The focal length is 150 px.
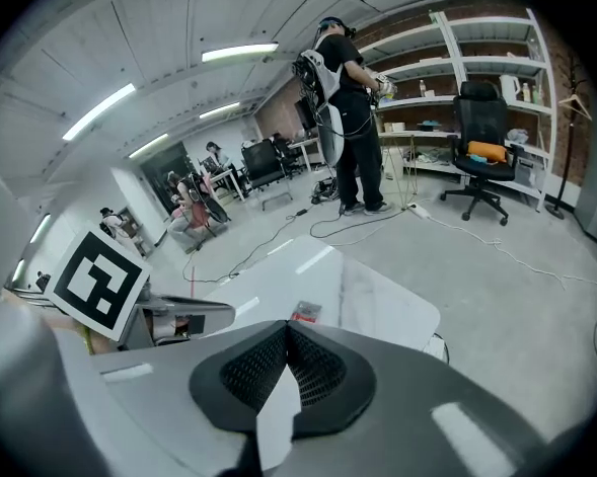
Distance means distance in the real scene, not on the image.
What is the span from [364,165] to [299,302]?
114.3 centimetres

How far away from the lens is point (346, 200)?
1.43m

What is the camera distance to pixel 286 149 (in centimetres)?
364.9

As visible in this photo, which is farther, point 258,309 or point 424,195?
point 424,195

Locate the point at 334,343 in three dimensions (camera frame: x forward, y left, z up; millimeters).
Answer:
(68, -19, -54)

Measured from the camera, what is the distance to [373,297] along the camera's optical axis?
312 millimetres

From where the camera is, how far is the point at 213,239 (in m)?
2.05

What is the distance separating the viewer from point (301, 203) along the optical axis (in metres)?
2.09

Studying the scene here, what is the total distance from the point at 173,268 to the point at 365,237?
2.33 metres

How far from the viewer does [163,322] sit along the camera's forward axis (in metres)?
0.10

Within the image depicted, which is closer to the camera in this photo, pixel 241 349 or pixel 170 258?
pixel 241 349

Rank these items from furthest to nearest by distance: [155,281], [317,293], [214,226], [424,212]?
1. [214,226]
2. [155,281]
3. [424,212]
4. [317,293]

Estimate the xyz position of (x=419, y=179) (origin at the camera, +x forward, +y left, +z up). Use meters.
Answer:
(1.687, -1.588, 0.780)

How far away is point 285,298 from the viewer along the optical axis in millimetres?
378

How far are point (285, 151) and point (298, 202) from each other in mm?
2316

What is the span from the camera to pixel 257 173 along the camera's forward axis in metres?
2.23

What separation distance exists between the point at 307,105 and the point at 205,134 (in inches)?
145.83

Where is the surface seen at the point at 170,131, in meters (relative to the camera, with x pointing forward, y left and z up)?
(3.142, 3.680, 3.234)

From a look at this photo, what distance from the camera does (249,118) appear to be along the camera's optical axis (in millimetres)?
4636

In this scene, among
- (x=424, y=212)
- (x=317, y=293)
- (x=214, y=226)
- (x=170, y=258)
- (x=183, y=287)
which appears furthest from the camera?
(x=214, y=226)

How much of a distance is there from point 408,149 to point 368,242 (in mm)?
2121

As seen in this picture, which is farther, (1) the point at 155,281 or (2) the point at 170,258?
(2) the point at 170,258

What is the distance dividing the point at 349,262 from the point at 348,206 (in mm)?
1162
